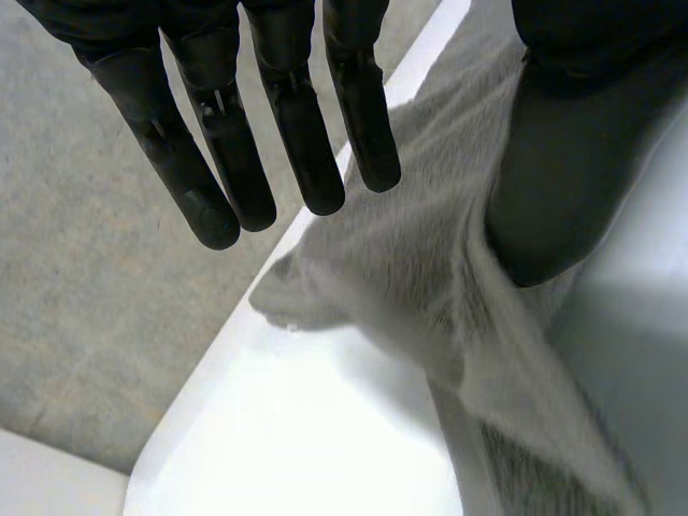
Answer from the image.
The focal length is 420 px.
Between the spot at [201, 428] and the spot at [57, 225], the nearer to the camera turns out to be the spot at [201, 428].
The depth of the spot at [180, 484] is 39.4 cm.
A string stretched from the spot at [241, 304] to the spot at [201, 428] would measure 20.3 cm.
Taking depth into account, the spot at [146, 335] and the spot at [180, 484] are 25.2 cm apart.
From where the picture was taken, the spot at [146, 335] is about 58.7 cm away.
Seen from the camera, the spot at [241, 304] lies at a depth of 60.2 cm.
